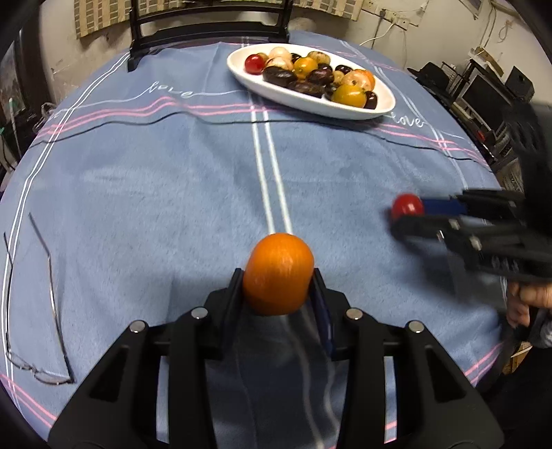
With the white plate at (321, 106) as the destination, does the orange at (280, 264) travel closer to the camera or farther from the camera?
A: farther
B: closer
A
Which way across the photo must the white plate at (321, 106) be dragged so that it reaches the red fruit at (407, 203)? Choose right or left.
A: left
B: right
B
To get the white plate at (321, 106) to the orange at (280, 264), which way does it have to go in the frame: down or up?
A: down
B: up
A
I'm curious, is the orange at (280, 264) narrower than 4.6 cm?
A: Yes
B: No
A
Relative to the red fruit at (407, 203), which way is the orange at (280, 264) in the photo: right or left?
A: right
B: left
B
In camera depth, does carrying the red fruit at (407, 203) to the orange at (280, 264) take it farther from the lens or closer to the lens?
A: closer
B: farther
A
